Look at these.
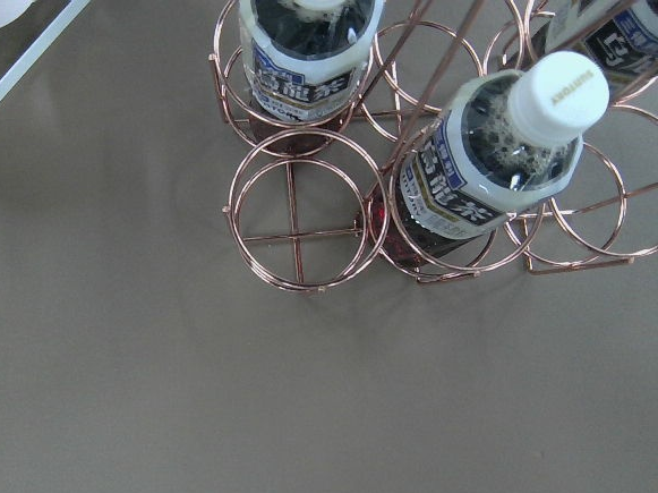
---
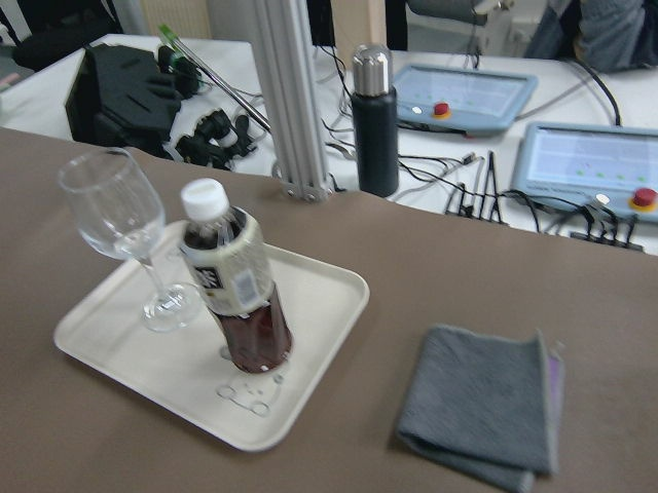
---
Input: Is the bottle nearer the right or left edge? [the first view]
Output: right
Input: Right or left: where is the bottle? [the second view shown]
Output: left
